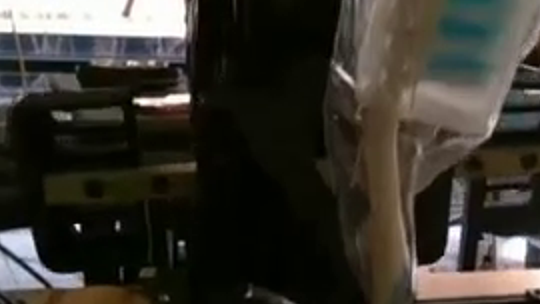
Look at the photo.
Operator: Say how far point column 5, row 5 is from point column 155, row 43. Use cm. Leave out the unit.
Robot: 71.8
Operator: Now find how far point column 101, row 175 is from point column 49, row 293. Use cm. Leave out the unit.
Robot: 52.4
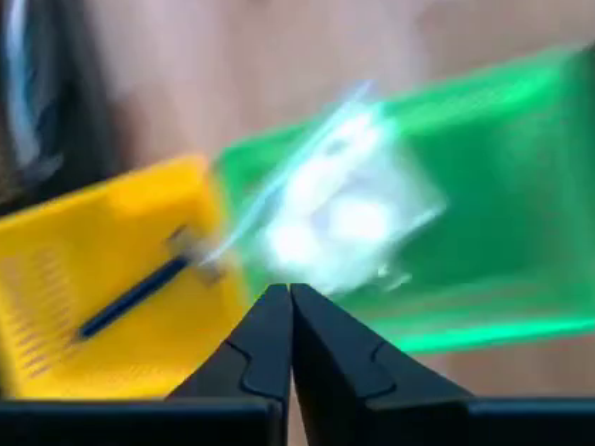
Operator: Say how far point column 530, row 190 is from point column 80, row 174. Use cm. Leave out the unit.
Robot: 26.8
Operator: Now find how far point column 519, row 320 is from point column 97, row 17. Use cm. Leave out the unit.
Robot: 29.9
